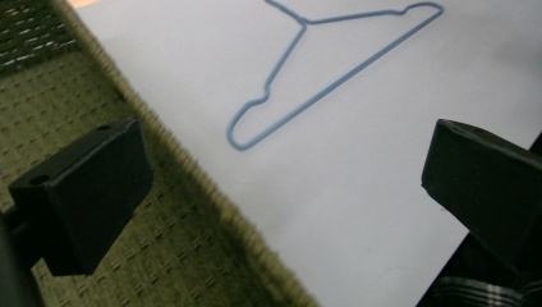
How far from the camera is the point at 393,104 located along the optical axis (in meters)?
0.304

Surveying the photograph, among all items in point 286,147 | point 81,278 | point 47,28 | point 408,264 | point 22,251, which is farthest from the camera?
point 47,28

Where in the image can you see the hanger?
[339,77]

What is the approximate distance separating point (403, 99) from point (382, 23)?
0.146m

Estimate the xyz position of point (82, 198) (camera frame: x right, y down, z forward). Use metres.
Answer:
(-0.041, 0.010, 0.060)

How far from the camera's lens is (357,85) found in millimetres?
316

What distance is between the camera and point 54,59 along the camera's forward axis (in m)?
0.305

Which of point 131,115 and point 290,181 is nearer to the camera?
point 290,181

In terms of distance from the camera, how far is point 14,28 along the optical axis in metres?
0.280

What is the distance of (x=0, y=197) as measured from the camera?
217 mm

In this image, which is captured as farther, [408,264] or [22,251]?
[408,264]

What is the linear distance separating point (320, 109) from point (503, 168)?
233 mm

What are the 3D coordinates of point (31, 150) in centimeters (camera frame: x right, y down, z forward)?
(-21.1, -0.3, 24.2)

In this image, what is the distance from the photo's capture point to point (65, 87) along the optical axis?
284 mm

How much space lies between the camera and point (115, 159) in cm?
7.1

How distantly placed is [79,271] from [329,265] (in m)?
0.177

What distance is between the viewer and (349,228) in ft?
0.732

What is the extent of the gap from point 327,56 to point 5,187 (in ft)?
1.116
